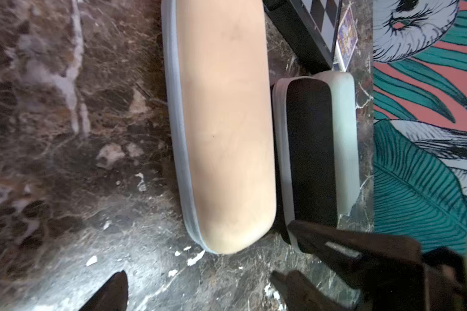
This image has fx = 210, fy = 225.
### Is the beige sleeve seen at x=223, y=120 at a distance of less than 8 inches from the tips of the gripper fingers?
yes

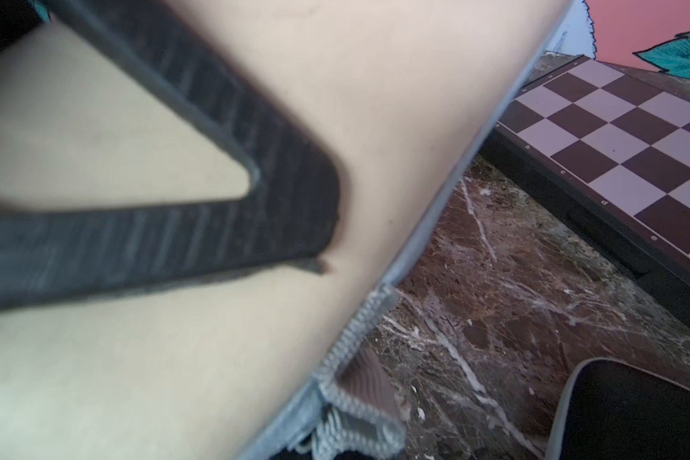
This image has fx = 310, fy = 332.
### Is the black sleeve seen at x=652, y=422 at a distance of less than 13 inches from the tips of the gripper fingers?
yes

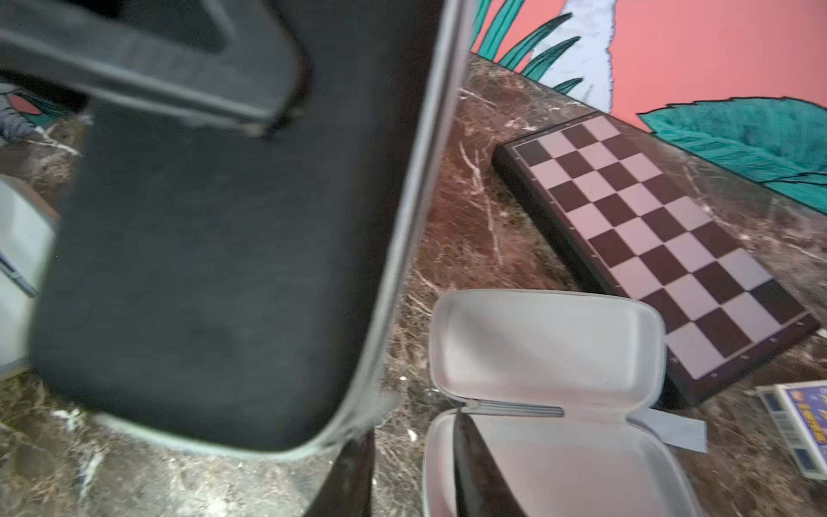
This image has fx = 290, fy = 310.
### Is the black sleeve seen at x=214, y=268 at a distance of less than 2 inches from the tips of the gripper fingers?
no

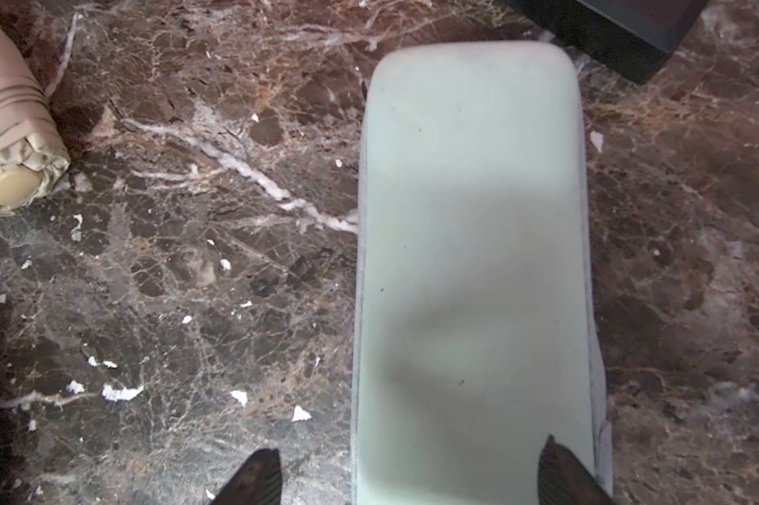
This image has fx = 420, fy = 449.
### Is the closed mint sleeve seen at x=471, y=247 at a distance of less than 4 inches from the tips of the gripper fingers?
yes

